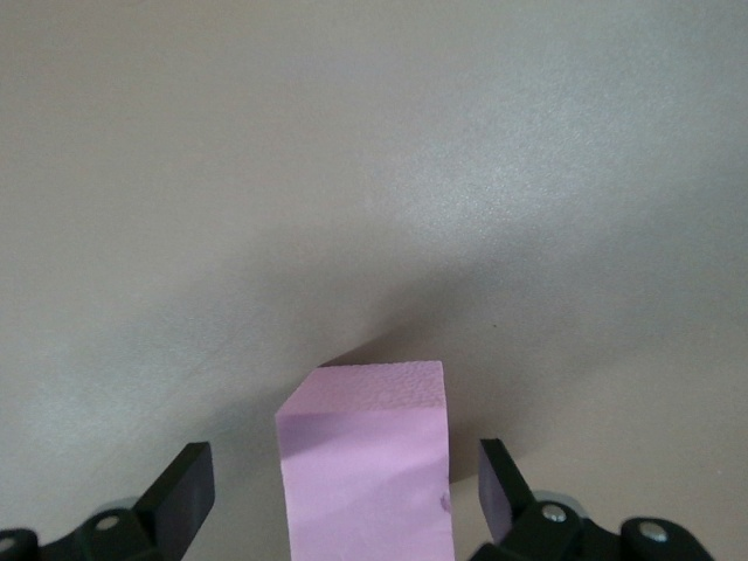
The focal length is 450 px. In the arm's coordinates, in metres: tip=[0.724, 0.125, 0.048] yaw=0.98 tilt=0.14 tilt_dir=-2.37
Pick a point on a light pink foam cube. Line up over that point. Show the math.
Light pink foam cube: at (366, 469)
Spot straight below the gripper: (347, 447)
Error right in the picture ≈ 0.009 m
Error up in the picture ≈ -0.001 m
Picture right, in the arm's axes = (cos(yaw), sin(yaw)) = (cos(0.98), sin(0.98)) = (0.557, 0.830)
Picture up, in the arm's axes = (-sin(yaw), cos(yaw)) = (-0.830, 0.557)
Move = error right × picture right + error up × picture up = 0.009 × (0.557, 0.830) + (-0.001) × (-0.830, 0.557) = (0.006, 0.007) m
Target = tip + move = (0.724, 0.125) + (0.006, 0.007) = (0.730, 0.132) m
Distance to move = √(0.006² + 0.007²) = 0.009 m
Lined up already (within 0.02 m)? 0.009 < 0.02, so yes
